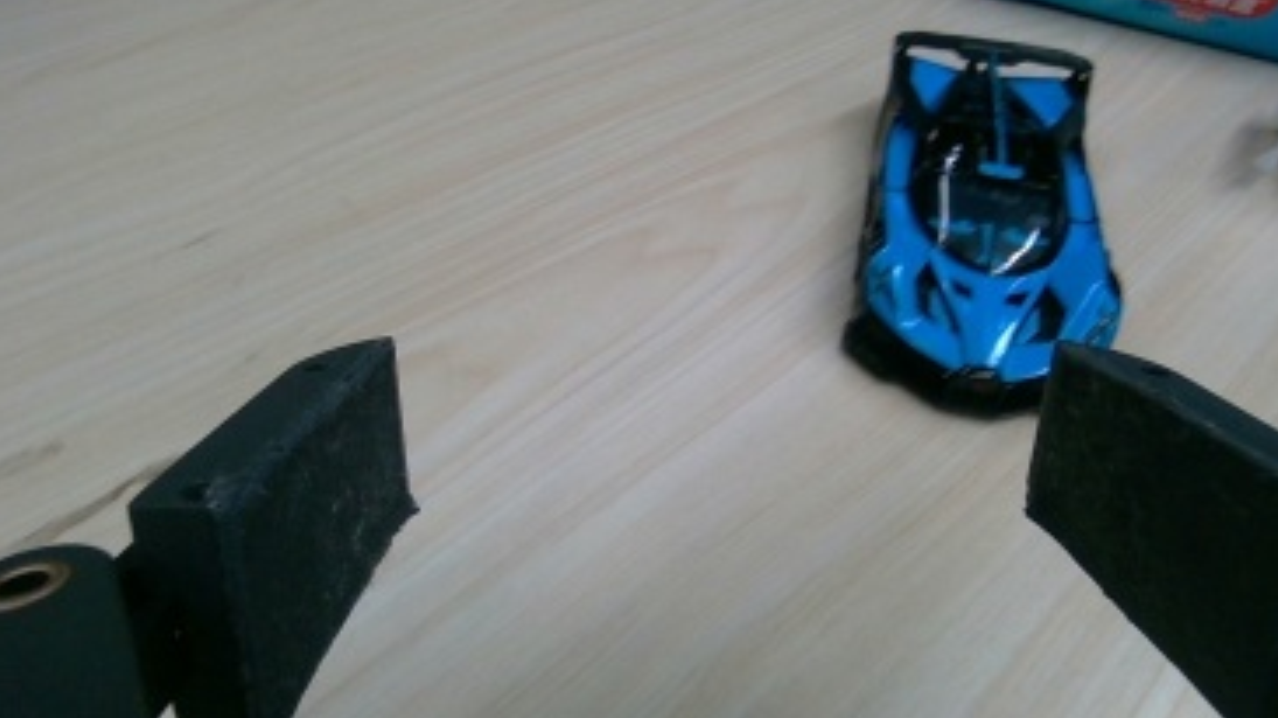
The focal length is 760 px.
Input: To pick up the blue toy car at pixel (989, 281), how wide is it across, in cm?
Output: approximately 6.3 cm
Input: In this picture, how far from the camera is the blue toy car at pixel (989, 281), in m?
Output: approximately 0.201 m
